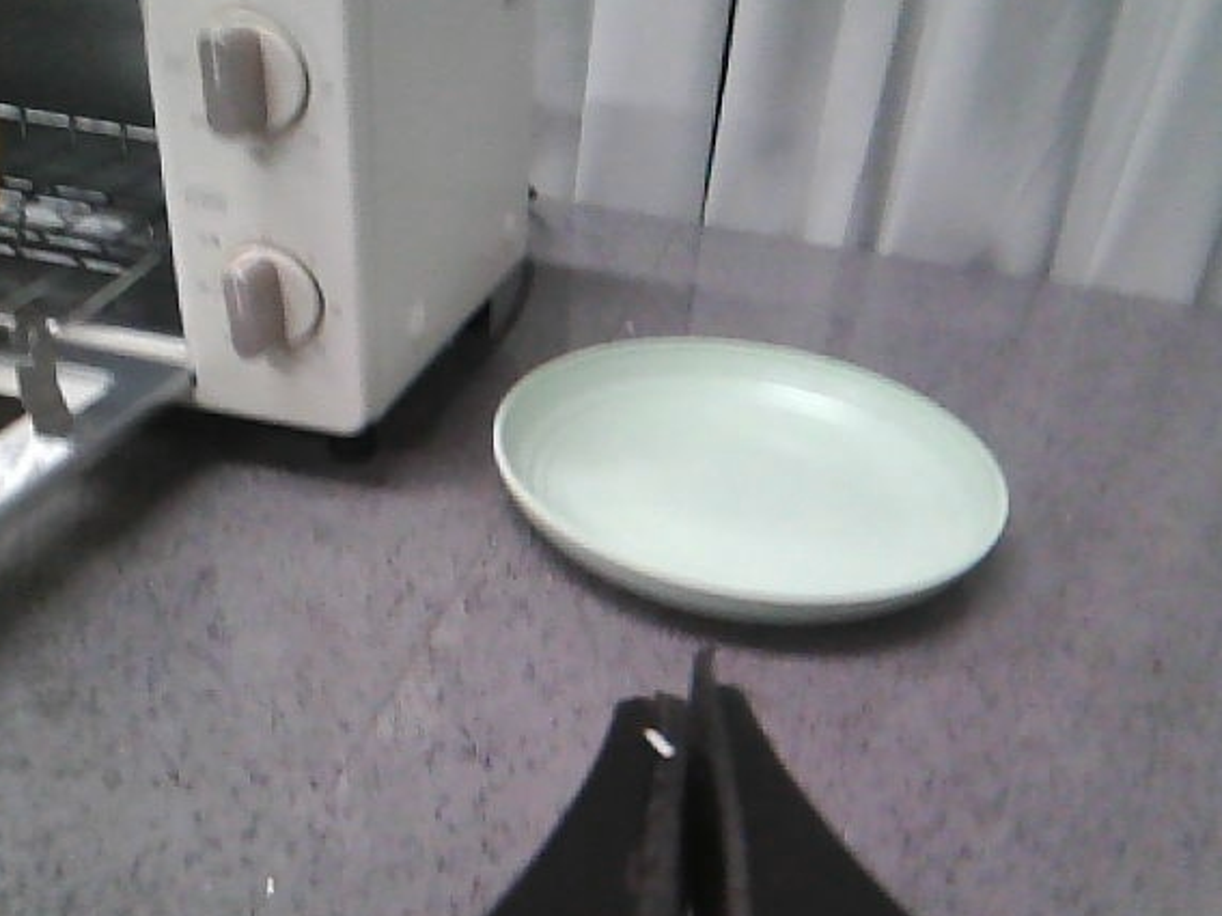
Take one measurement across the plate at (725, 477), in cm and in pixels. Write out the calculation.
True span ~ 18.6 cm
Edge pixels: (493, 430), (1000, 532)
Span in pixels = sqrt((1000 - 493)**2 + (532 - 430)**2) = 517 px
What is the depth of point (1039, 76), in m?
0.652
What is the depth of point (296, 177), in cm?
33.4
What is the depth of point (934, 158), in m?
0.681
